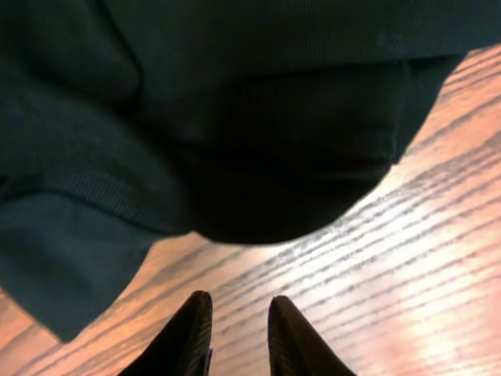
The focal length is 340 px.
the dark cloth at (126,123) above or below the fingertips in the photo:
above
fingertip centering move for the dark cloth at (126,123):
left: 0.04 metres, up: 0.04 metres
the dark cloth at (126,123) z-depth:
0.12 metres
